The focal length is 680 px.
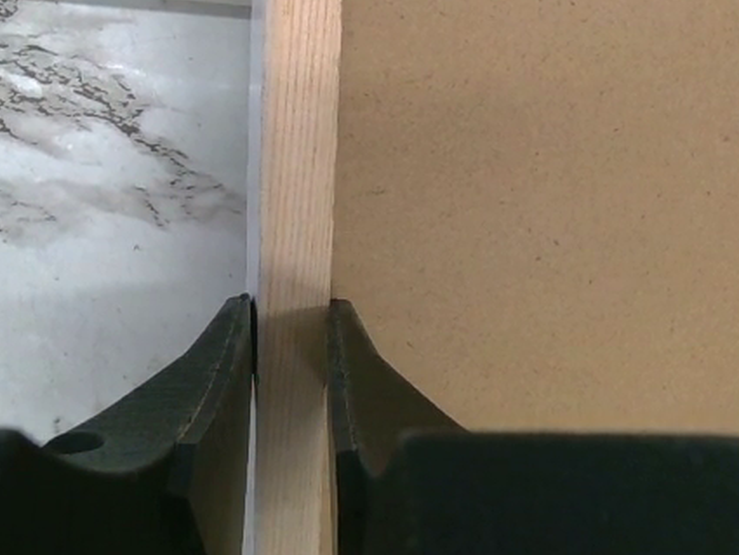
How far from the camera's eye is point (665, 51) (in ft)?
0.517

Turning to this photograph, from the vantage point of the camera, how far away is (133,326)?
16.9 cm

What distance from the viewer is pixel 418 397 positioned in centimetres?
9.4

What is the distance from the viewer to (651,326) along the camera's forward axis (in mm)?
176

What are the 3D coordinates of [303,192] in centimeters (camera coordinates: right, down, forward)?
(-1.3, -1.6, 12.7)

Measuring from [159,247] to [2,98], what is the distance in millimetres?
51

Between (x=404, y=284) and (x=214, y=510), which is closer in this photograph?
(x=214, y=510)

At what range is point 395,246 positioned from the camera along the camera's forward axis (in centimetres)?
15.7

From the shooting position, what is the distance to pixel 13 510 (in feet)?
0.119

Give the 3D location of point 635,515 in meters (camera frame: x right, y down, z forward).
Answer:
(0.013, 0.011, 0.034)

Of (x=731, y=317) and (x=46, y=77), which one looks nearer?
(x=46, y=77)

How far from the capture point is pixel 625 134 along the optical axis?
0.161 m

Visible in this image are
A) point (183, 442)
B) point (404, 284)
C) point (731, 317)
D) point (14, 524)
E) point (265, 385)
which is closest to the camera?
point (14, 524)

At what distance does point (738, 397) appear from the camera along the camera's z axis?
189 millimetres

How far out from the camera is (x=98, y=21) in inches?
6.03

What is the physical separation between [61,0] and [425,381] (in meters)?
0.125

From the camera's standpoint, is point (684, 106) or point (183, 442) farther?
point (684, 106)

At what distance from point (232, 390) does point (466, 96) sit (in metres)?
0.088

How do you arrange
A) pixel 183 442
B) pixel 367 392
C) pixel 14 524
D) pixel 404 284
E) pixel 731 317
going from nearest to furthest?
pixel 14 524 < pixel 183 442 < pixel 367 392 < pixel 404 284 < pixel 731 317

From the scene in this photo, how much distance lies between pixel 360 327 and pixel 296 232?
0.022 meters

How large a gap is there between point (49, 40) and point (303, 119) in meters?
0.073

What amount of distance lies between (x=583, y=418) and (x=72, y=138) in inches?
5.69

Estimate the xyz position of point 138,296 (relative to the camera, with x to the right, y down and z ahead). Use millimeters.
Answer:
(-58, 5, 168)
